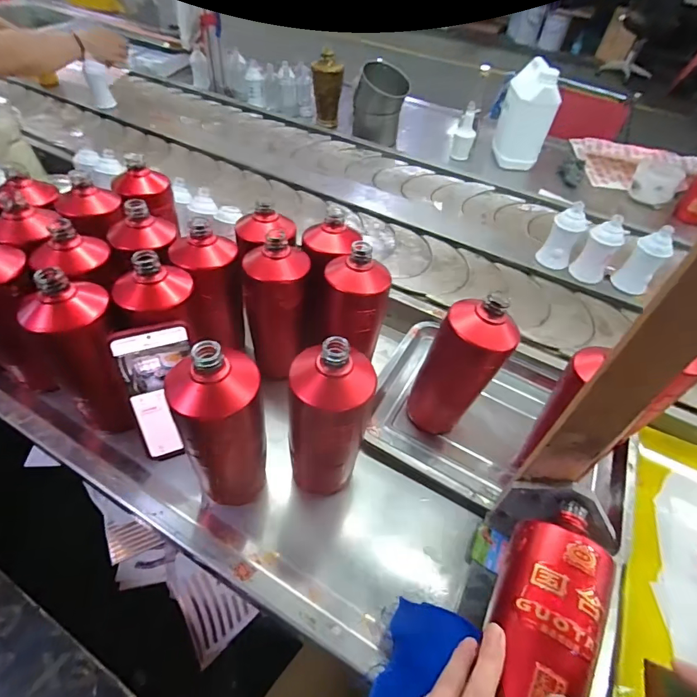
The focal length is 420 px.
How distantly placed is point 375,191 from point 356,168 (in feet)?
0.38

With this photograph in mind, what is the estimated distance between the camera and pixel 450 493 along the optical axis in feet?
1.67

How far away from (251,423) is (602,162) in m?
1.35

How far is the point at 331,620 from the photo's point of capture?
405 millimetres

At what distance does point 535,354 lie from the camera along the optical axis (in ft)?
2.17

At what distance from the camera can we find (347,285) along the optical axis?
50.2 centimetres

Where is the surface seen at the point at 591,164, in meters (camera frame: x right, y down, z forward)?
(0.715, -0.541, 1.231)

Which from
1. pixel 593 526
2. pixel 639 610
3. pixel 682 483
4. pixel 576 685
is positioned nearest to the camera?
pixel 576 685

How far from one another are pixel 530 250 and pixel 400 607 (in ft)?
2.37

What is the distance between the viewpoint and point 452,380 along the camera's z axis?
19.46 inches

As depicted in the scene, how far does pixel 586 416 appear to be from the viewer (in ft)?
1.13

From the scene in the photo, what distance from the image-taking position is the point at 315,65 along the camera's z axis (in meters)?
1.20

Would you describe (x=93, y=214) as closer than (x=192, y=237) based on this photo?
No

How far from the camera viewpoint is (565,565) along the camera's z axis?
1.092ft

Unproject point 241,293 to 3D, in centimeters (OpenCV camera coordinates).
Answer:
(-14.0, -7.3, 55.1)

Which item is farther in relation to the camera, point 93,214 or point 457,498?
point 93,214

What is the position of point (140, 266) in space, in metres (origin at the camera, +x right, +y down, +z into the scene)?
(-0.217, -0.086, 0.439)

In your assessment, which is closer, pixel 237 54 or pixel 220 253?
pixel 220 253

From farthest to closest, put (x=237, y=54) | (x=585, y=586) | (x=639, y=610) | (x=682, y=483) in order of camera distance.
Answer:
(x=237, y=54) → (x=682, y=483) → (x=639, y=610) → (x=585, y=586)

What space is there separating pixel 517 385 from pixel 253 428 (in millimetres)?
415

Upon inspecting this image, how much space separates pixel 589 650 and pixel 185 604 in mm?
554

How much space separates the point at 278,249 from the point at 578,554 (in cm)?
42.1

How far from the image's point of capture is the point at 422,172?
1057 mm
